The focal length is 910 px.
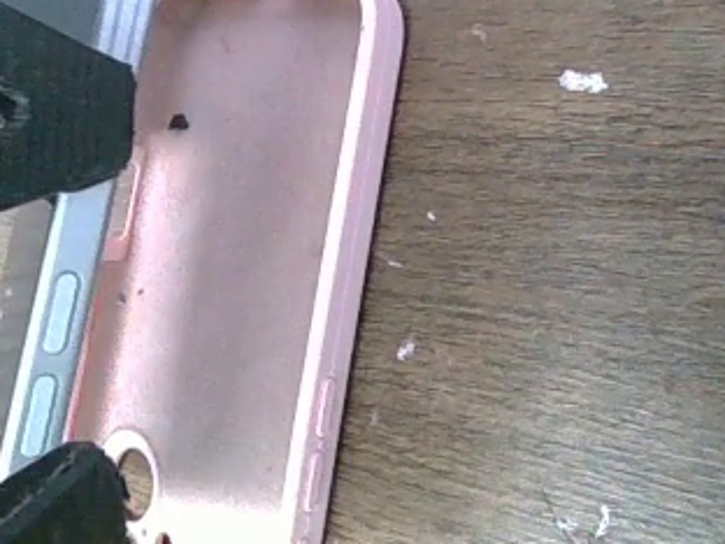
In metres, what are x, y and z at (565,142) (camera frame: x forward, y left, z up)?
(0.157, -0.036, 0.023)

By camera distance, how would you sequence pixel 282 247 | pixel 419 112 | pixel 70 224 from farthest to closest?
pixel 282 247, pixel 419 112, pixel 70 224

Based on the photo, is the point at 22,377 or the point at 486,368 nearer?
the point at 22,377

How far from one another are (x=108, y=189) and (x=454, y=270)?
0.220 ft

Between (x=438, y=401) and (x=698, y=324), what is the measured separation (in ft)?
0.168

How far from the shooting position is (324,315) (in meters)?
0.180

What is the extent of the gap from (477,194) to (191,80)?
0.092 meters

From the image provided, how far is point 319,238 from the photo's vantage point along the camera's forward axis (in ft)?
0.632

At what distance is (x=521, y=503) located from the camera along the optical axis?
0.157 meters

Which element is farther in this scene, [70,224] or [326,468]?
[326,468]

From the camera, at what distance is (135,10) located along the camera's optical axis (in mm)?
130

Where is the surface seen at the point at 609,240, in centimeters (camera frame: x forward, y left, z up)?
(15.1, -4.2, 0.5)

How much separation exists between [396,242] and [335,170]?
2.3 cm

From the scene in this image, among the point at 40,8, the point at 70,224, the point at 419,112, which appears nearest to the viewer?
the point at 70,224

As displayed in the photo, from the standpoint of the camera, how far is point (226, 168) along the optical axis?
0.703 ft

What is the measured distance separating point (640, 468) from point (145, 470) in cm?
12.2

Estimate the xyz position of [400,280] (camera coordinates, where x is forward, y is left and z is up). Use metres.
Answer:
(0.178, -0.008, -0.001)

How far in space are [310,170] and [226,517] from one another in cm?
7.6

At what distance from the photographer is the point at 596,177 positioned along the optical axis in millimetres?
153

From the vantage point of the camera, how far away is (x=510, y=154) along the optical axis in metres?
0.165

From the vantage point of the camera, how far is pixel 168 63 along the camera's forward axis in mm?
232

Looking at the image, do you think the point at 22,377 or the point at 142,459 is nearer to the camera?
the point at 22,377

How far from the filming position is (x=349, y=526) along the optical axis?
0.593 ft
